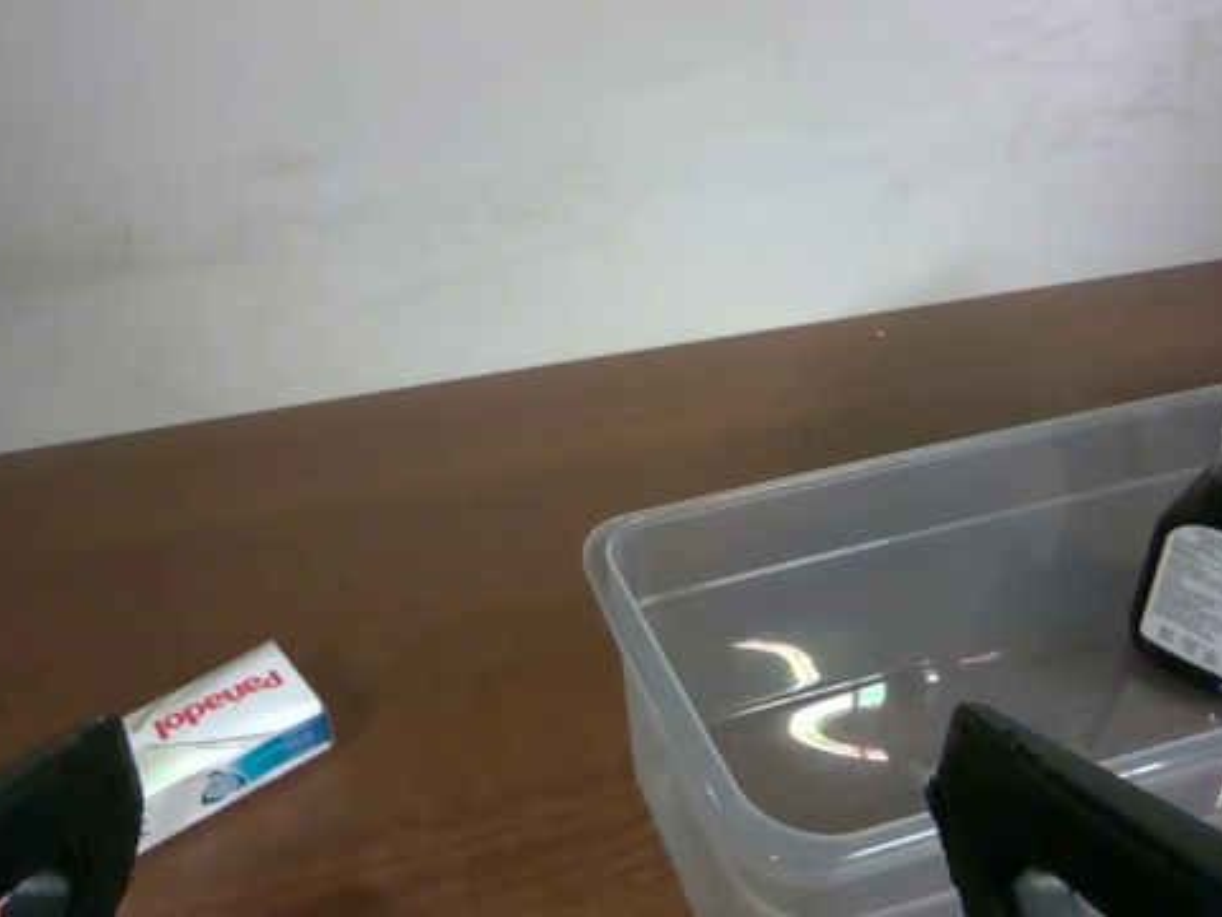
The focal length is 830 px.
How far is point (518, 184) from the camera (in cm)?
57.0
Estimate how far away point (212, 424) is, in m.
0.60
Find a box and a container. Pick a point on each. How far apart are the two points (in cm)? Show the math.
Box: pixel (240, 727), depth ≈ 29.9 cm
Container: pixel (851, 597), depth ≈ 30.1 cm
Gap in the image plane ≈ 22.7 cm
Depth gap = 30.1 - 29.9 = 0.2 cm
Distance = √(gap in the image plane² + depth gap²) = √(22.7² + 0.2²) = 22.7 cm
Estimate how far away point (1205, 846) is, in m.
0.06
